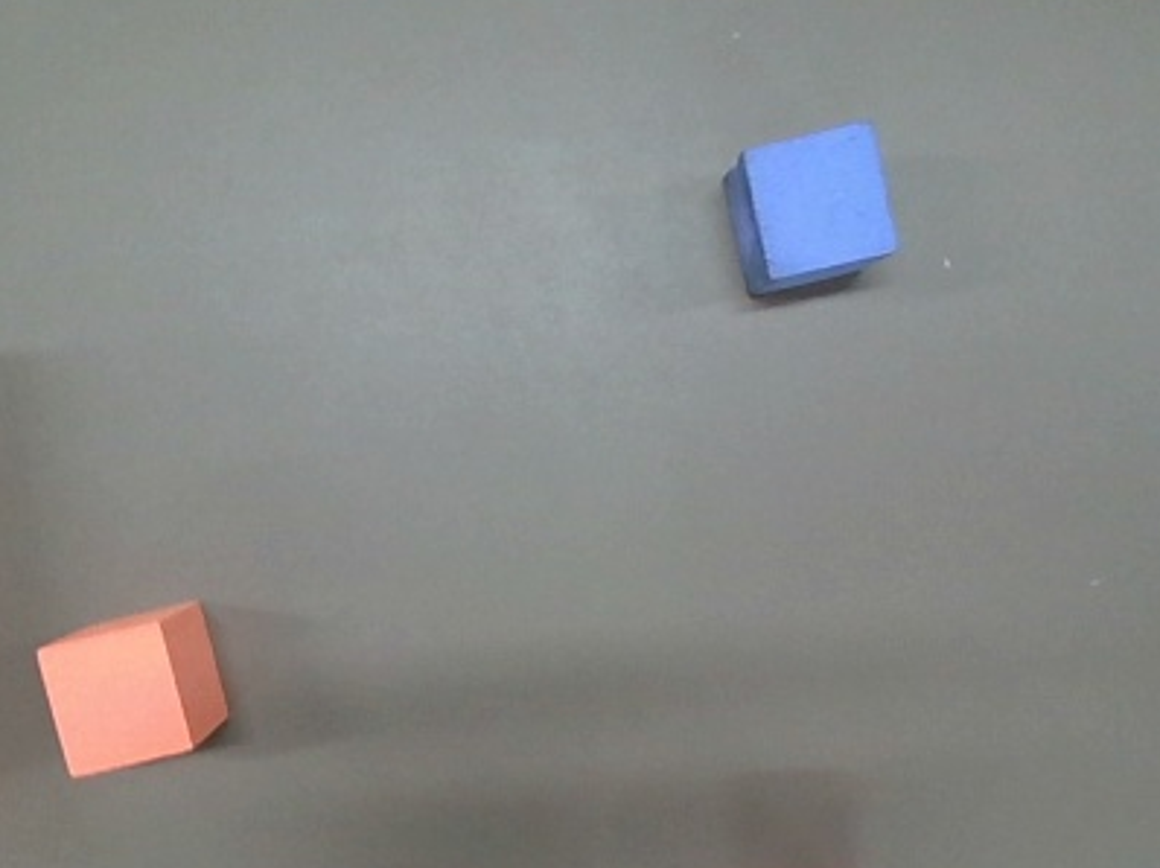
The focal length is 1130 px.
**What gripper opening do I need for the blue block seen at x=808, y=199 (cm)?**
6.9

